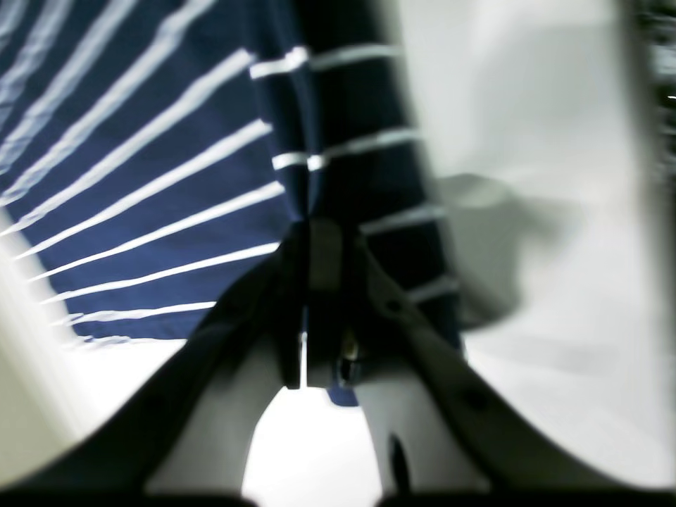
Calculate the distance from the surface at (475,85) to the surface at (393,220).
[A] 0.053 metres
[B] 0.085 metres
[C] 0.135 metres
[A] 0.053 metres
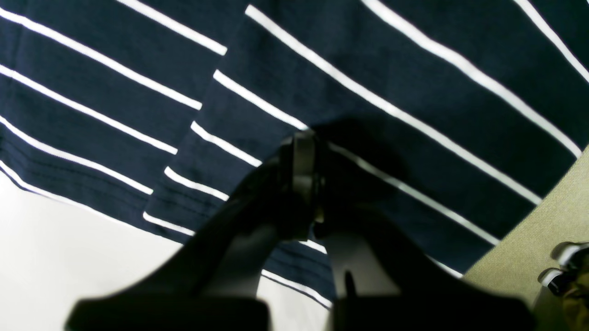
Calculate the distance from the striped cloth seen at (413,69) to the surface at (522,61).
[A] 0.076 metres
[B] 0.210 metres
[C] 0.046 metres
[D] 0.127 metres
[C] 0.046 metres
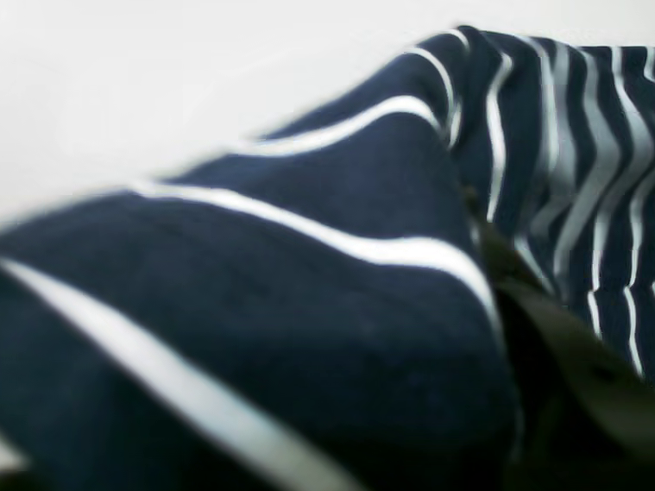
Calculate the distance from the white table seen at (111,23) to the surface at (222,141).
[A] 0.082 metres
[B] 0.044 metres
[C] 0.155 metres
[B] 0.044 metres
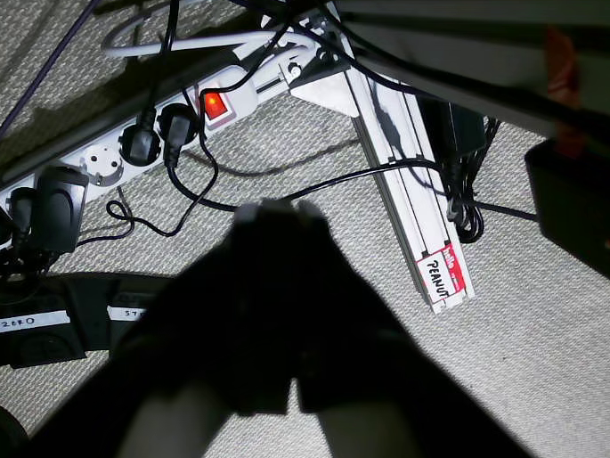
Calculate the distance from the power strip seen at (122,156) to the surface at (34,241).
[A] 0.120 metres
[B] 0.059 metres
[A] 0.120 metres
